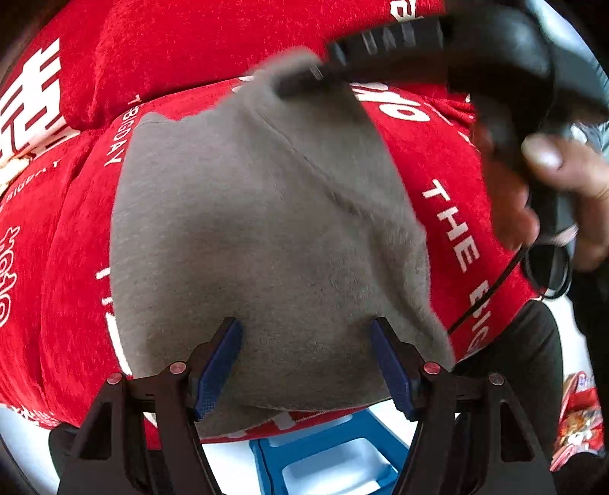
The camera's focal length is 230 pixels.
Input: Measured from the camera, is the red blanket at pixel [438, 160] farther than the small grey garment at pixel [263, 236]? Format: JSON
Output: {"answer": true}
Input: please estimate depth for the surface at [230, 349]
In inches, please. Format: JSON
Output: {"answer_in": 3.7}
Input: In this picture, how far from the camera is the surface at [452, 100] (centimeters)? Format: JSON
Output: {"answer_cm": 40.4}
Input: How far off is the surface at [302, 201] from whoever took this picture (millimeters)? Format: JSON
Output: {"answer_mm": 140}
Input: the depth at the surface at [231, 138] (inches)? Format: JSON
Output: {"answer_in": 6.0}
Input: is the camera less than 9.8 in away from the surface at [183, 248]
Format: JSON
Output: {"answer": true}
